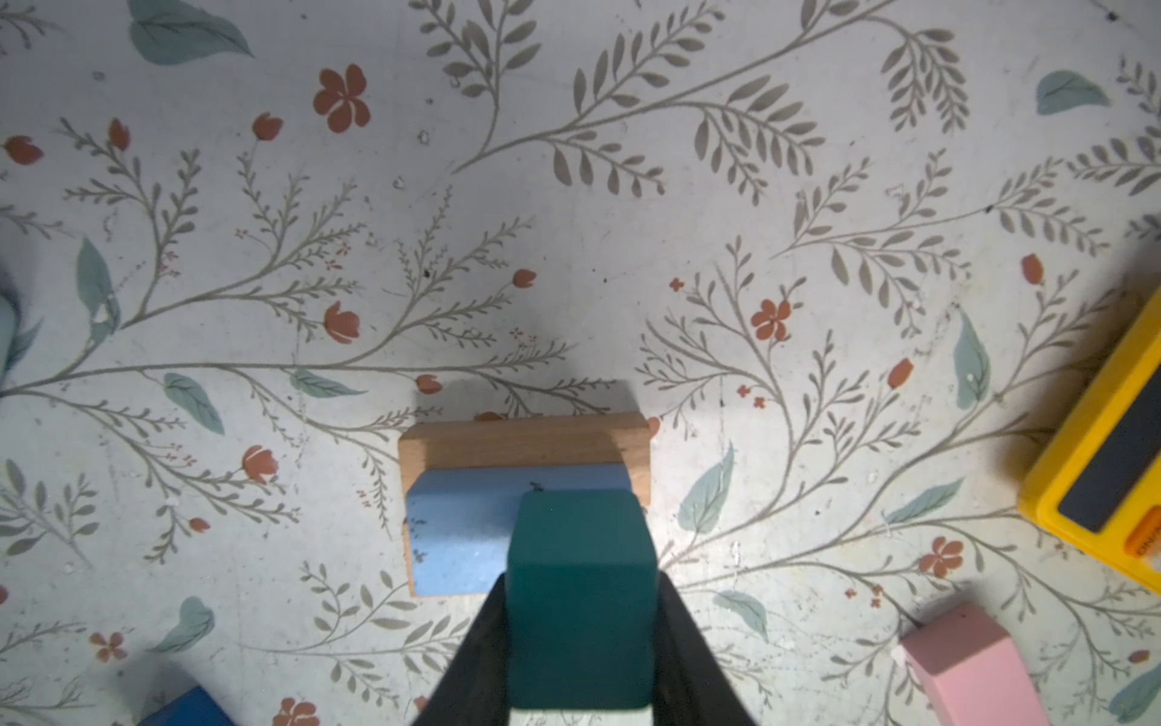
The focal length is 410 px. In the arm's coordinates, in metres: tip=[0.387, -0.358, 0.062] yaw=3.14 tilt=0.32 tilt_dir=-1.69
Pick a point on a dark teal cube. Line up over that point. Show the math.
Dark teal cube: at (581, 598)
Where the gripper would land: (577, 599)
Offset right in the picture ≈ 0.000 m
Offset up in the picture ≈ 0.012 m
Picture right, in the arm's axes = (cos(yaw), sin(yaw)) = (cos(3.14), sin(3.14)) = (-1.000, 0.002)
Picture up, in the arm's axes = (-sin(yaw), cos(yaw)) = (-0.002, -1.000)
Move = offset right * picture right + offset up * picture up = 0.000 * (-1.000, 0.002) + 0.012 * (-0.002, -1.000) = (0.000, -0.012) m
New position = tip + move = (0.387, -0.358) + (0.000, -0.012) = (0.387, -0.370) m
Length of the move = sqrt(0.000^2 + (-0.012)^2) = 0.012 m
Lined up before the move (within 0.02 m)? 0.012 < 0.02, so yes
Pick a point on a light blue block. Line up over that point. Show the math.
Light blue block: at (458, 534)
Where the gripper would land: (577, 599)
Offset right in the picture ≈ -0.031 m
Offset up in the picture ≈ 0.006 m
Picture right, in the arm's axes = (cos(yaw), sin(yaw)) = (cos(3.14), sin(3.14)) = (-1.000, 0.002)
Picture up, in the arm's axes = (-sin(yaw), cos(yaw)) = (-0.002, -1.000)
Move = offset right * picture right + offset up * picture up = -0.031 * (-1.000, 0.002) + 0.006 * (-0.002, -1.000) = (0.031, -0.006) m
New position = tip + move = (0.387, -0.358) + (0.031, -0.006) = (0.418, -0.364) m
Length of the move = sqrt(0.031^2 + (-0.006)^2) = 0.032 m
Lined up before the move (within 0.02 m)? 0.032 >= 0.02, so no
